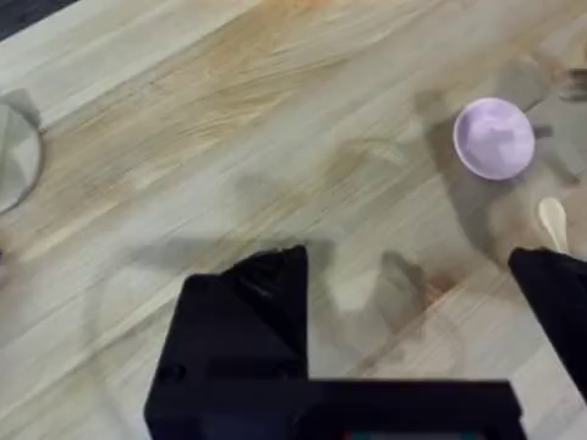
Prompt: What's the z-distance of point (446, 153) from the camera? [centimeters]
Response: 50 cm

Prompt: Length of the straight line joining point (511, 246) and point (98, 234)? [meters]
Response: 0.44 m

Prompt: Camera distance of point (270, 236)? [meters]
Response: 0.48 m

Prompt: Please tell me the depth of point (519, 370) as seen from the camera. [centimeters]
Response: 46 cm

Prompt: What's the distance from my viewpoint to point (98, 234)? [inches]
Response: 19 in

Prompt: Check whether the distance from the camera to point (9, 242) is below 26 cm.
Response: No

